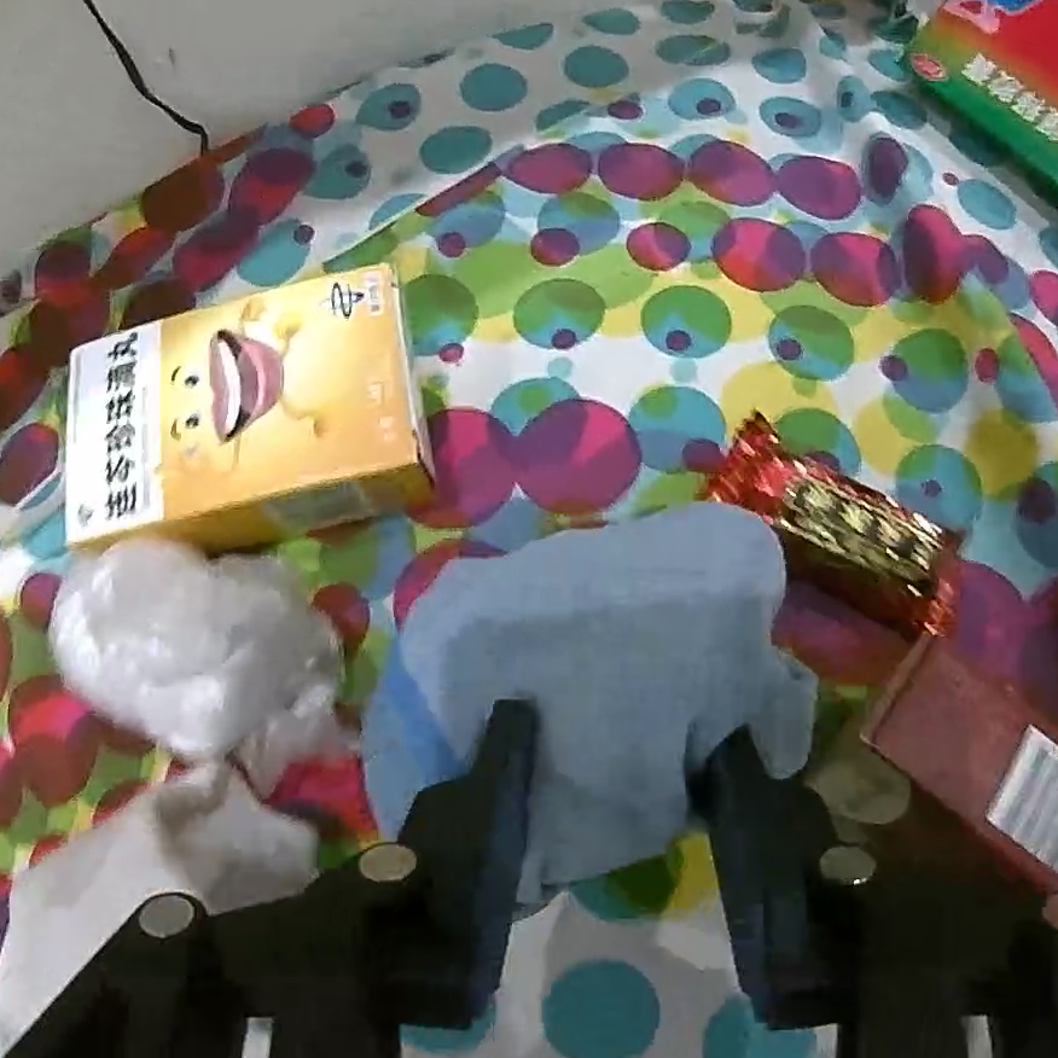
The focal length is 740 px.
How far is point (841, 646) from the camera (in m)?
0.159
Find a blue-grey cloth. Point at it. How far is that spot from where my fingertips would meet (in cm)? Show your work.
Where the fingertips would meet: pixel (613, 715), depth ≈ 13.1 cm
Blue-grey cloth: pixel (631, 629), depth ≈ 12.1 cm
Forward = object depth − fingertip depth = 12.1 − 13.1 = -1.0 cm
Right of the fingertips ≈ 0.3 cm
Down from the fingertips ≈ -1.7 cm
Total distance = √(forward² + right² + down²) = √((-1.0)² + 0.3² + (-1.7)²) = 2.0 cm
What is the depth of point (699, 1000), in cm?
12.9
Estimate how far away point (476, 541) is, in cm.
16.7
